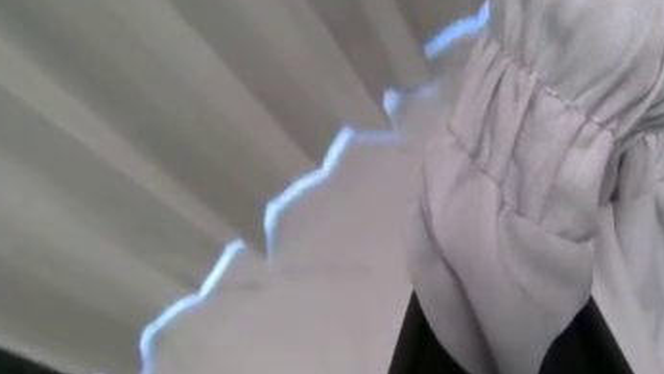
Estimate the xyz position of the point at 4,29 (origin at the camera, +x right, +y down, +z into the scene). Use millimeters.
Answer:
(-486, -235, 1049)

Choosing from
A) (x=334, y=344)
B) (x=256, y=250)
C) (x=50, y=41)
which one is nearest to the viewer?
(x=50, y=41)

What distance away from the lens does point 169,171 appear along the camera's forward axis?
1.314m

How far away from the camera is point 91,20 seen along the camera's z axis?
110.6 cm

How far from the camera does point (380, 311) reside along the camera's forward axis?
49.90 inches

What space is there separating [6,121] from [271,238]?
1.967 ft

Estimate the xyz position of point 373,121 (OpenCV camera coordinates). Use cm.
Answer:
(10.5, -15.5, 151.5)

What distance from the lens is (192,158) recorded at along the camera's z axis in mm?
1333

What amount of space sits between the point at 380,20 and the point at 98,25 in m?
0.576

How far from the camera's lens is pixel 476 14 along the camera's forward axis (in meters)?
1.602

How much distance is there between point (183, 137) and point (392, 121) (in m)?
0.497

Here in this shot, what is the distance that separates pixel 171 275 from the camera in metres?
1.459

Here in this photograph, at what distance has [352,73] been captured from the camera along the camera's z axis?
1408 millimetres

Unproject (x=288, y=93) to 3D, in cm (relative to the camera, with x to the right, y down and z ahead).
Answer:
(-8.5, -20.1, 139.6)

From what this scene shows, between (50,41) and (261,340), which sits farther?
(261,340)

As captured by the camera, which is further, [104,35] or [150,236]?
[150,236]

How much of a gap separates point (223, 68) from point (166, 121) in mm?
150

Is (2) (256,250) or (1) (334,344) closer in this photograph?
(1) (334,344)

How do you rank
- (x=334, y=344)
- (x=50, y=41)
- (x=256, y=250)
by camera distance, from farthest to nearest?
(x=256, y=250), (x=334, y=344), (x=50, y=41)

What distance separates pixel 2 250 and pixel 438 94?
962 millimetres

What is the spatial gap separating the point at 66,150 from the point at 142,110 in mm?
147

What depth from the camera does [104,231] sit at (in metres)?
1.308

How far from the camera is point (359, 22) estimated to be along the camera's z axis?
1.391 metres
